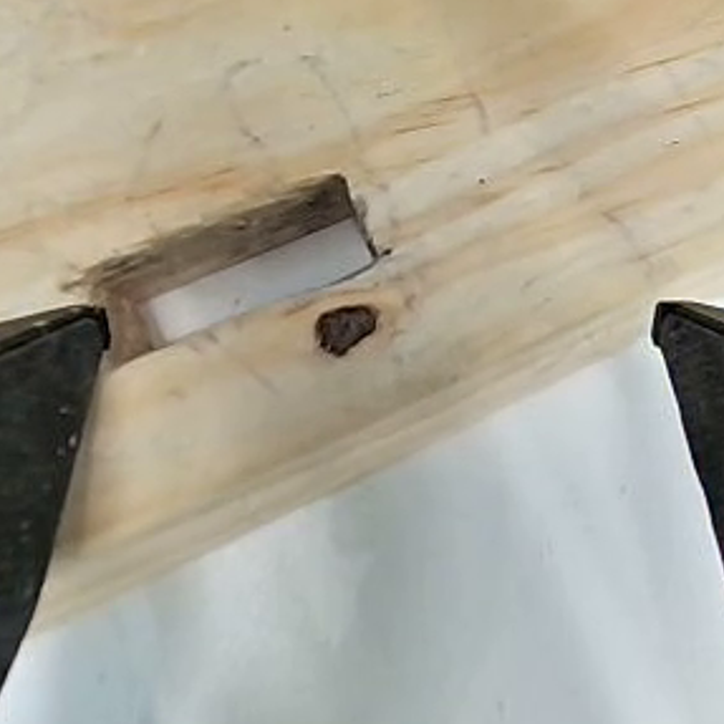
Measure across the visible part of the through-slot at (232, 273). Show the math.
Physical size: about 1.4 cm
Edge pixels: (212, 219), (247, 312)
Size in pixels = sqrt((247 - 212)^2 + (312 - 219)^2) = 99 px
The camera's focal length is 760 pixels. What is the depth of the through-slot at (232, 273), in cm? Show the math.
Depth = focal length * physical size / size in pixels = 760 * 1.4 / 99 = 10.7 cm
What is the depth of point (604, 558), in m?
0.115
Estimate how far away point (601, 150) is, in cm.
12.0
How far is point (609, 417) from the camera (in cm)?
11.7
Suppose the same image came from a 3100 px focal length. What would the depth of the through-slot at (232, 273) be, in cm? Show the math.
Depth = focal length * physical size / size in pixels = 3100 * 1.4 / 99 = 43.8 cm
